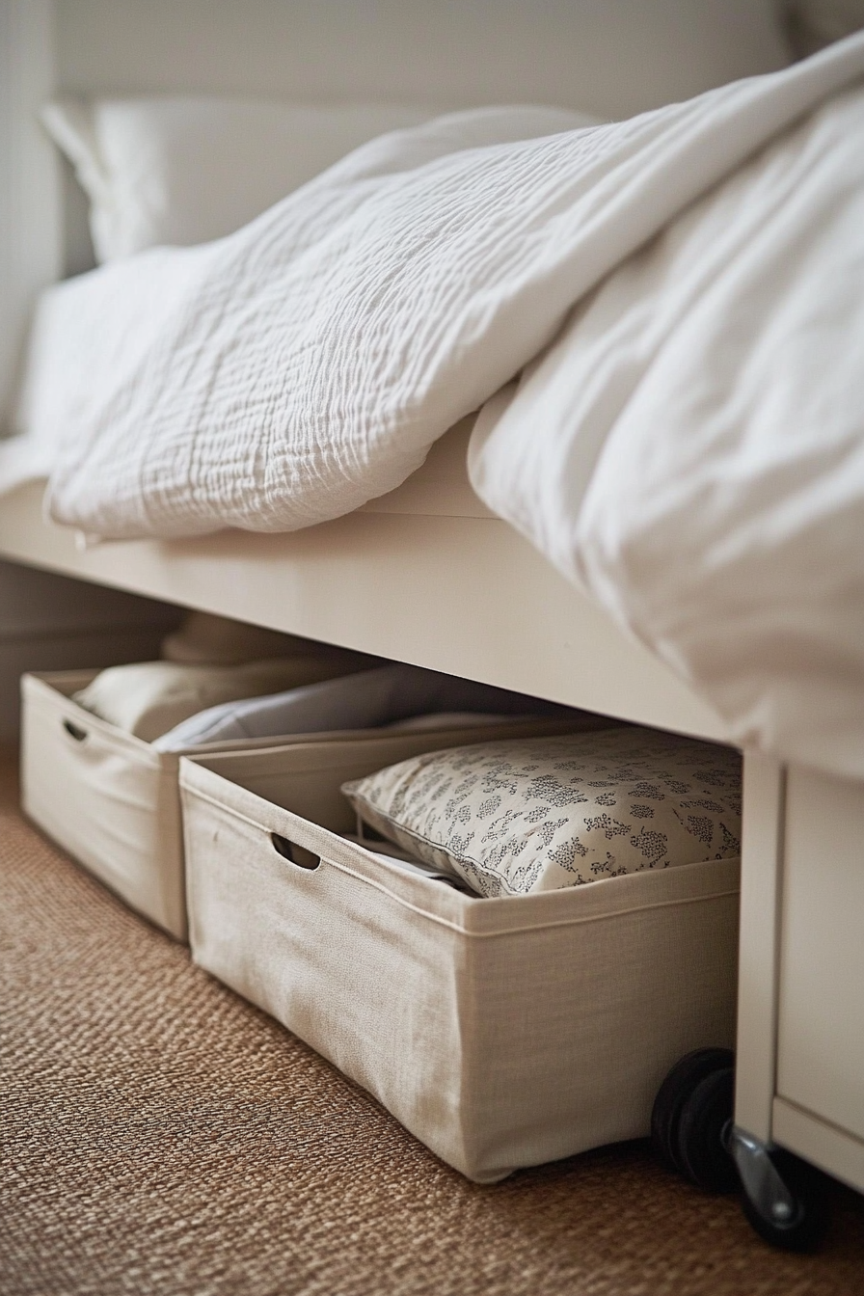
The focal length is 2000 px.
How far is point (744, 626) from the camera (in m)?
1.245
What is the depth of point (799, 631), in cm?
123.0
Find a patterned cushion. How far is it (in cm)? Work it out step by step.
Pixel: (559, 807)
Endpoints: (358, 812), (739, 799)
Span in pixels = √((739 − 358)² + (812 − 799)²) = 381 px
True span ≈ 32.7 cm
Depth = focal length × true span / span in pixels = 2000 × 32.7 / 381 = 171.7 cm
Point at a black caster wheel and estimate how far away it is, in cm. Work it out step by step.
Pixel: (697, 1119)
Endpoints: (697, 1048), (697, 1186)
Span in pixels = 1186 − 1048 = 138 px
True span ≈ 10.4 cm
Depth = focal length × true span / span in pixels = 2000 × 10.4 / 138 = 150.7 cm
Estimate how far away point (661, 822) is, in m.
1.648
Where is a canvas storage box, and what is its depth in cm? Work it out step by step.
Pixel: (452, 964)
Endpoints: (188, 851), (728, 1042)
Span in pixels = √((728 − 188)² + (1042 − 851)²) = 573 px
True span ≈ 44.5 cm
Depth = focal length × true span / span in pixels = 2000 × 44.5 / 573 = 155.3 cm
